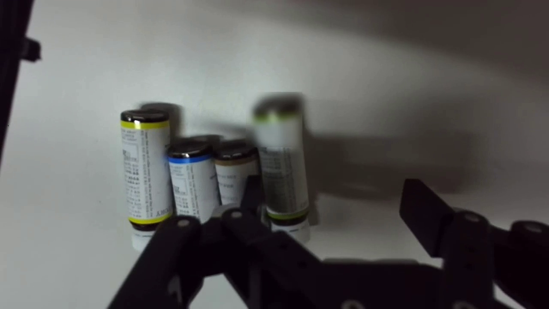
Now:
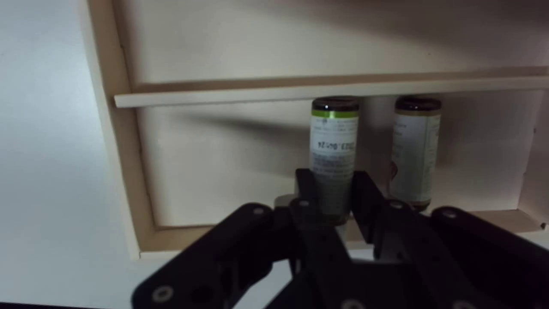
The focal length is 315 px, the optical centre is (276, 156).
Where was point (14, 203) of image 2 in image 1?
out of view
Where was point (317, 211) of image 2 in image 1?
on the gripper
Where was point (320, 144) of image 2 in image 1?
moved
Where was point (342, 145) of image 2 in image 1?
moved
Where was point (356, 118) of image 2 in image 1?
moved
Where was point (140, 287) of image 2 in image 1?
on the gripper
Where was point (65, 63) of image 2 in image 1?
out of view
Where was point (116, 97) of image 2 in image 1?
out of view
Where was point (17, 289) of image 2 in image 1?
out of view
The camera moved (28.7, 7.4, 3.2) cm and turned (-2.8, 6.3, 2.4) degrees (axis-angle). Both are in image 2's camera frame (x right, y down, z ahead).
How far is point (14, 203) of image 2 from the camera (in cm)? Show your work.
In image 1: out of view, so can't triangulate
Depth ≈ 19.5 cm
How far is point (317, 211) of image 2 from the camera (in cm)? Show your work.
In image 1: it moves with the camera, so can't triangulate
Depth ≈ 12.2 cm
